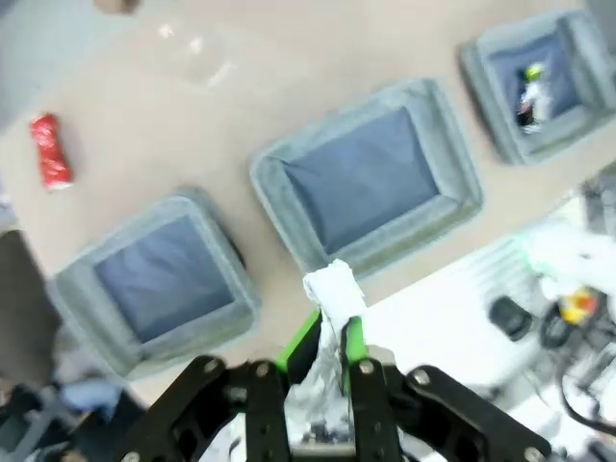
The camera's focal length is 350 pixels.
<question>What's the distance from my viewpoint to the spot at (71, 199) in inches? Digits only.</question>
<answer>19.1</answer>
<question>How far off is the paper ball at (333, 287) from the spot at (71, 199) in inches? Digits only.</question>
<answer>20.9</answer>
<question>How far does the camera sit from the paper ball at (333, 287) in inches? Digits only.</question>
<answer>6.1</answer>
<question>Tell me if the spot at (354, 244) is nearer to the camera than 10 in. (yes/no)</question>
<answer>no</answer>
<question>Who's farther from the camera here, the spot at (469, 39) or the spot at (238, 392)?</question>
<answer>spot at (469, 39)</answer>
